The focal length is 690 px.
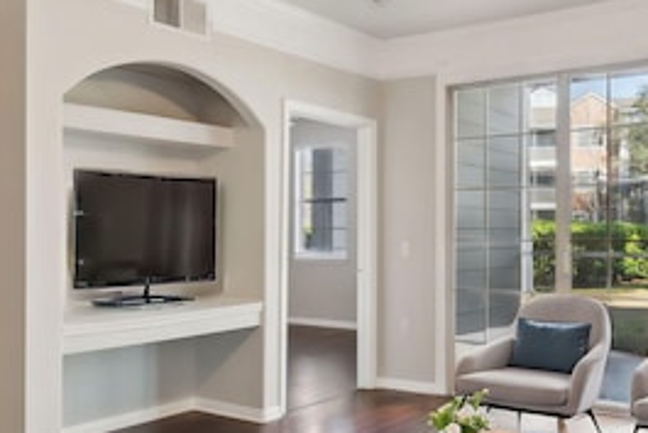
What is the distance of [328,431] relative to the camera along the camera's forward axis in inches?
182

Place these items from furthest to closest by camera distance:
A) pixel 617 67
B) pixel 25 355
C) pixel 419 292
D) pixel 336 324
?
pixel 336 324, pixel 419 292, pixel 617 67, pixel 25 355

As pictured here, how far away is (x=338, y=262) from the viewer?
9.43 meters

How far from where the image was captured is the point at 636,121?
4636 mm

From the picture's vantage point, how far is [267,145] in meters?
5.08

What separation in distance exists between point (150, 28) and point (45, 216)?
128 cm

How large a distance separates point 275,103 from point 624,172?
2.56 metres

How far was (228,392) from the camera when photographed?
5.26 m

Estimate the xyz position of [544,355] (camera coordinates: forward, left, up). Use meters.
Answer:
(4.19, -1.41, -0.89)

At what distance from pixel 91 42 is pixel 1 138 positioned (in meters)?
0.70

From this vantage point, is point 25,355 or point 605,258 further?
point 605,258

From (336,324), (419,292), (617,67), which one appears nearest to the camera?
(617,67)

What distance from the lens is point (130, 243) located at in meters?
4.92

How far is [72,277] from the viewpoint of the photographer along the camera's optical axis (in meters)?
4.72

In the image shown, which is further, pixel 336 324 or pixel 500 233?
pixel 336 324

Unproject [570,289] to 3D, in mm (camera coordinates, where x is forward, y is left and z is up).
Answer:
(4955, -1879, -557)

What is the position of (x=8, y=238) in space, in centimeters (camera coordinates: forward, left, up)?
(408, 159, -13)

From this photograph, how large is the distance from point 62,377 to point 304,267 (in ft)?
18.0

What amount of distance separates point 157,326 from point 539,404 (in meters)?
2.36

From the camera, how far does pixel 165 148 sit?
5297mm

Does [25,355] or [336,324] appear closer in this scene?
[25,355]

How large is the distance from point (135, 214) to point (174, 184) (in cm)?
34

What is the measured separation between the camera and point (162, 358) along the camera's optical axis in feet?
17.7
